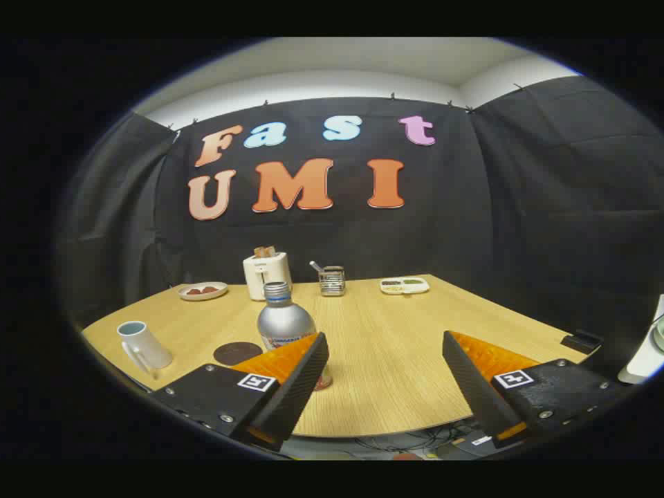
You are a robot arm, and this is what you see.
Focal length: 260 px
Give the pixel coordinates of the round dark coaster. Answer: [236, 353]
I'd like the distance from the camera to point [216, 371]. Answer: 7.4 cm
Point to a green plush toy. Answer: There isn't a green plush toy in this view.
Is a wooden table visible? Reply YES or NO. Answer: YES
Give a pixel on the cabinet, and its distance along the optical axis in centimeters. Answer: The camera can't see the cabinet from here.
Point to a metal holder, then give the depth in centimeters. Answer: [332, 280], 67.1 cm
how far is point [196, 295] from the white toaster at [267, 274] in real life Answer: 27.4 cm
